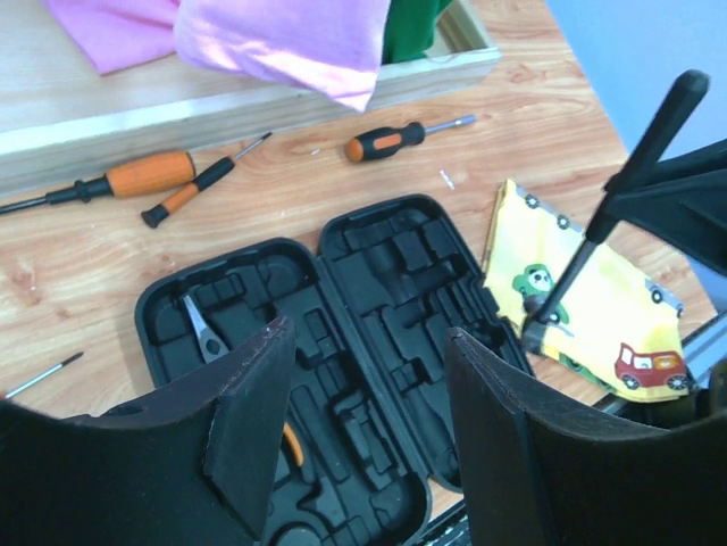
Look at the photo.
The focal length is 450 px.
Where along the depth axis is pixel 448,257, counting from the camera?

Pixel 448,257 lies at roughly 443 mm from the camera.

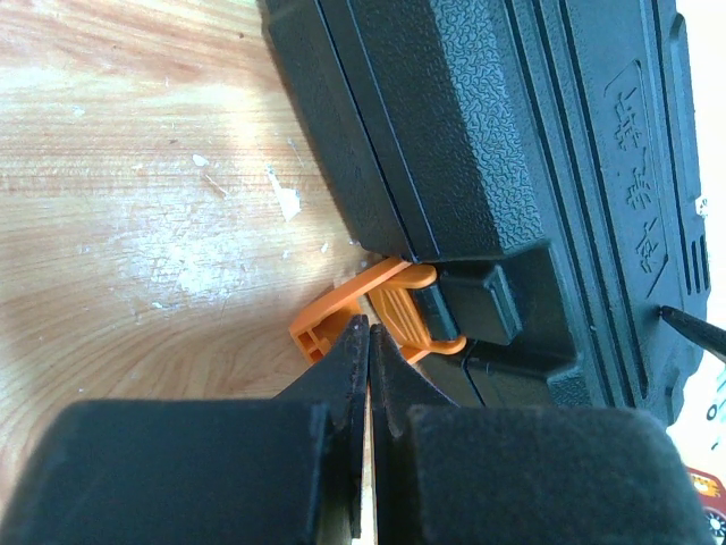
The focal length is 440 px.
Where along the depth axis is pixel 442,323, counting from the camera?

Pixel 442,323 lies at roughly 140 mm from the camera.

